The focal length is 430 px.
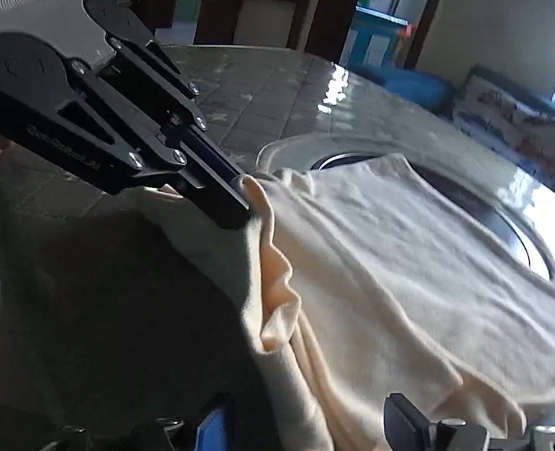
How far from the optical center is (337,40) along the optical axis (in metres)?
2.858

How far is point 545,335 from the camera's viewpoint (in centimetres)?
27.2

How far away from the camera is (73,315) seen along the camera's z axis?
0.693 ft

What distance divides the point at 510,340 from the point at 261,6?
3182 mm

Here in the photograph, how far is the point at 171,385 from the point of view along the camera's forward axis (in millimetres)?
190

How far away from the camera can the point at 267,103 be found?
565 mm

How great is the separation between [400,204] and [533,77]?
1942mm

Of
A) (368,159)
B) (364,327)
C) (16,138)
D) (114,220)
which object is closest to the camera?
(16,138)

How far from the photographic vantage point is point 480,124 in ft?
5.814

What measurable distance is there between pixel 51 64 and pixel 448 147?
1.883 ft

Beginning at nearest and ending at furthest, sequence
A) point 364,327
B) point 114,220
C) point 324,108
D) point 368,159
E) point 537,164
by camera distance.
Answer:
1. point 364,327
2. point 114,220
3. point 368,159
4. point 324,108
5. point 537,164

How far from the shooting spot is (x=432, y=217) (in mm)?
392

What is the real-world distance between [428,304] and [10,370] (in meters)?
0.257

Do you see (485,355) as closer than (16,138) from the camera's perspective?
No

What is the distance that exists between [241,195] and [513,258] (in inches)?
11.17

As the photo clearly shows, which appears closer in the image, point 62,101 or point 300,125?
point 62,101

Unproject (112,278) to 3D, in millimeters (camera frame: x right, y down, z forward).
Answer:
(-98, 28, 240)

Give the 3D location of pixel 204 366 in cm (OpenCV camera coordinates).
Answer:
(-3.7, 6.9, 20.3)

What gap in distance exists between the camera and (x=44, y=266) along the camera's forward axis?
0.237 meters

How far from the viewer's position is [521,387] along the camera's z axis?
0.224m

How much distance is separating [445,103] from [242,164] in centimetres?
179.5

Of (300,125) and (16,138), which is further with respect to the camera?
(300,125)

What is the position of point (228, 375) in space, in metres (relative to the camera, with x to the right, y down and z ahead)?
(-0.025, 0.073, 0.202)
